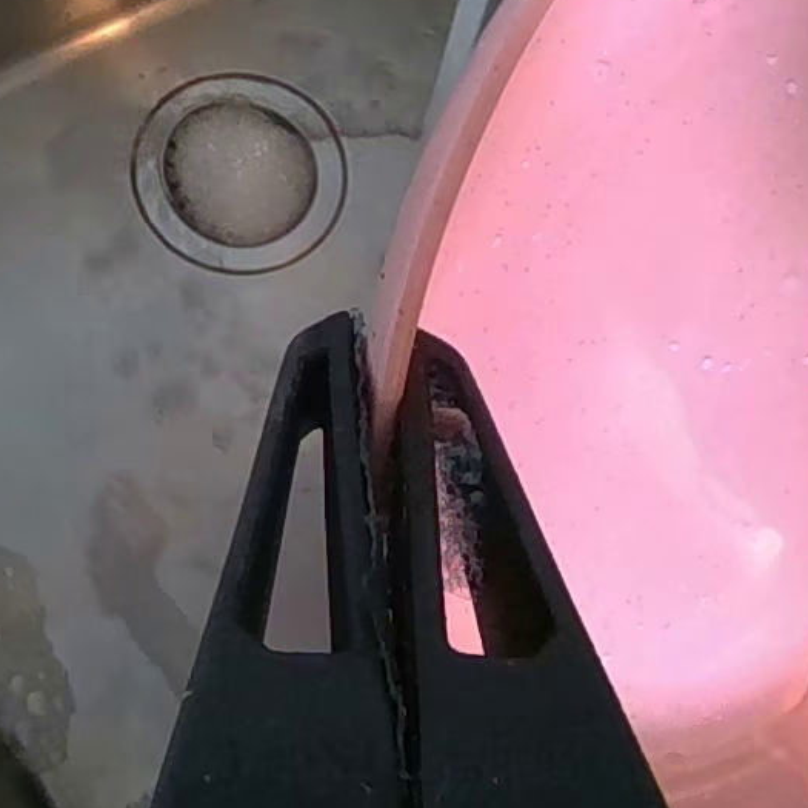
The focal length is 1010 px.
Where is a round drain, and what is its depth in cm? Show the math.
Location: (237, 154)
Endpoints: (133, 173), (345, 173)
Size in pixels = 345 - 133 = 212 px
Physical size ~ 11.7 cm
Depth = focal length * physical size / size in pixels = 1010 * 11.7 / 212 = 55.7 cm
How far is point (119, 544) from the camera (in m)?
0.494
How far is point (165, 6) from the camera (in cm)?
56.3
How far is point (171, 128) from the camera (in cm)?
54.9
